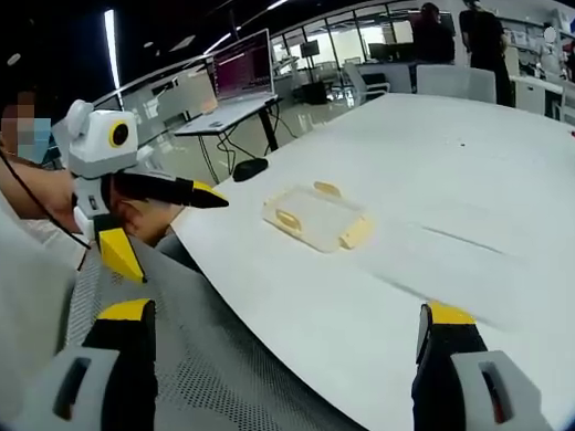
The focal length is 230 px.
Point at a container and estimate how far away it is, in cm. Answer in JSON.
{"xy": [317, 218], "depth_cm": 37.9}
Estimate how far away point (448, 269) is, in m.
0.221
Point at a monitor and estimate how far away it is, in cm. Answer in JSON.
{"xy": [243, 64], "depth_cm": 76.8}
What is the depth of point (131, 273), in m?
0.127
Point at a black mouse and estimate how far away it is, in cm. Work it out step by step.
Position in the image: (249, 169)
Edges: (232, 175), (267, 161)
Span in pixels = √((267 - 232)² + (175 - 161)²) = 38 px
Real span ≈ 10.0 cm
Depth = focal length · real span / span in pixels = 230 · 10.0 / 38 = 60.5 cm
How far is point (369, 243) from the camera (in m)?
0.303
